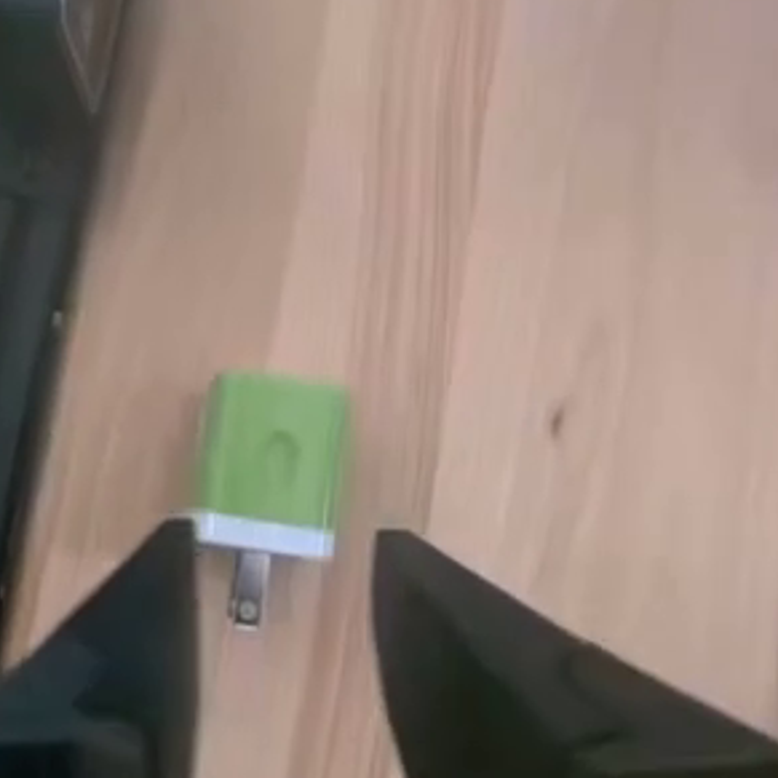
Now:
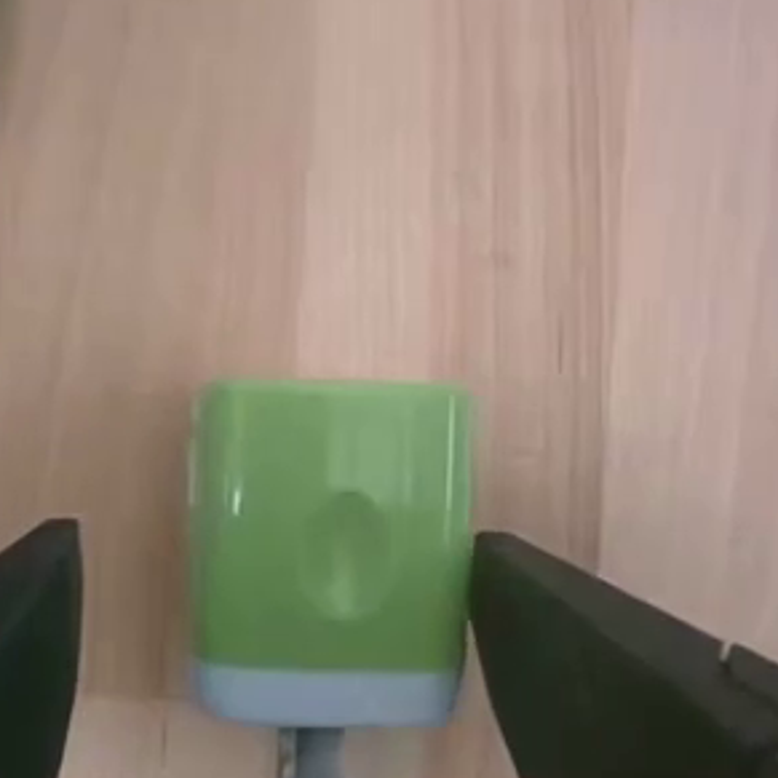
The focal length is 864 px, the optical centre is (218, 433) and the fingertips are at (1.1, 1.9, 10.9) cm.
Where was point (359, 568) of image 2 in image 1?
[284, 469]
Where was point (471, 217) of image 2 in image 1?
[374, 312]
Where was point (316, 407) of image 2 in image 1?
[273, 389]
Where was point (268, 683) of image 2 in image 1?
[230, 520]
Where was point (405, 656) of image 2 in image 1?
[306, 518]
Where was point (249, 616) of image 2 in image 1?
[223, 487]
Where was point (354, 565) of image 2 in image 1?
[281, 467]
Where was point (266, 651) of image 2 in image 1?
[231, 504]
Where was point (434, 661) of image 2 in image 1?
[323, 523]
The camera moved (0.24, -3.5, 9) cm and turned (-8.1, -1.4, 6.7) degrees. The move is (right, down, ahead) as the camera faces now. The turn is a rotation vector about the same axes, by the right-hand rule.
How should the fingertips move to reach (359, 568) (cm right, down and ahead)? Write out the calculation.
Same point in image 1: (284, 469)
Lens distortion: small
With the camera's turn undone = (284, 469) rotated by (8.1, 1.4, -6.7) degrees = (302, 337)
Shift in y = 337 - 568 = -231 px
Pixels from centre = 337 - 433 = -96 px
Depth = (focal length × move down - pixels from centre × move ahead) / shift = (864 × (-3.5) - (-96) × 9) / (-231) = (-3024 - (-864)) / (-231) = -2160 / (-231) = 9.4 cm
Right of the camera = (x - centre x) × depth / focal length = (359 - 218) × 9.4 / 864 = 1.5 cm
Down from the camera = (y - centre y) × depth / focal length = (568 - 433) × 9.4 / 864 = 1.5 cm
From the fingertips = (right, down, depth) - fingertips = (1.5, 1.5, 9.4) - (1.1, 1.9, 10.9) = (0.4, -0.4, -1.5) cm
Between the fingers? yes
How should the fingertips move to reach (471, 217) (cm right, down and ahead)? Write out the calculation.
Same point in image 1: (374, 312)
Lens distortion: small
With the camera's turn undone = (374, 312) rotated by (8.1, 1.4, -6.7) degrees = (378, 164)
Shift in x = 378 - 471 = -93 px
Pixels from centre = 378 - 218 = 160 px
Depth = (focal length × move right - pixels from centre × move ahead) / shift = (864 × 0.24 - 160 × 9) / (-93) = (207.36 - 1440) / (-93) = -1232.64 / (-93) = 13.3 cm
Right of the camera = (x - centre x) × depth / focal length = (471 - 218) × 13.3 / 864 = 3.9 cm
Down from the camera = (y - centre y) × depth / focal length = (217 - 433) × 13.3 / 864 = -3.3 cm
From the fingertips = (right, down, depth) - fingertips = (3.9, -3.3, 13.3) - (1.1, 1.9, 10.9) = (2.8, -5.2, 2.4) cm
Between the fingers? no
